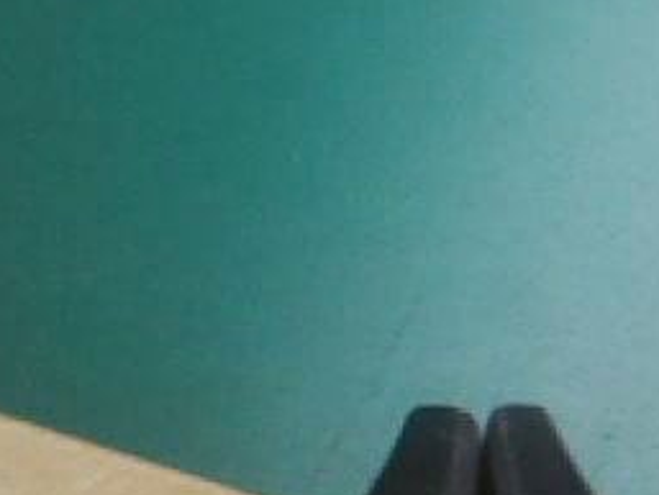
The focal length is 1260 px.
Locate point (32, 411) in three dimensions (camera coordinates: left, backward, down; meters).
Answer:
(0.100, -0.450, 0.055)

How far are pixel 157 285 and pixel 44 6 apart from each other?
134 mm

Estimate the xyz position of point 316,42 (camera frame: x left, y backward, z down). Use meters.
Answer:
(0.005, -0.495, -0.080)

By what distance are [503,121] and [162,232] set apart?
0.434 feet

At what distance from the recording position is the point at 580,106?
1.543 ft

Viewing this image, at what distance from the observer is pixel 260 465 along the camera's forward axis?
16.95 inches

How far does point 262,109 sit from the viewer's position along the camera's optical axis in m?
0.486

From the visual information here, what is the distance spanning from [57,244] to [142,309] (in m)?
0.042

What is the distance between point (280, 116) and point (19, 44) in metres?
0.110

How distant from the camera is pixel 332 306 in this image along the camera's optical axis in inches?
17.72

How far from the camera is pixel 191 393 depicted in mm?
444

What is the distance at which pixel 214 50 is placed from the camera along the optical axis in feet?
1.639

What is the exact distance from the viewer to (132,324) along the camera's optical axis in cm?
45.7

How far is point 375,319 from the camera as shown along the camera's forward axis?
0.446 metres

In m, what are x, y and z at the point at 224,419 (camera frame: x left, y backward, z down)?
(0.035, -0.439, 0.058)

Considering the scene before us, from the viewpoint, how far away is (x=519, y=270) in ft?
1.468

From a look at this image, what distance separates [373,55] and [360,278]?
9.3cm

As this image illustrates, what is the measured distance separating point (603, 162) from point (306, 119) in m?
0.114
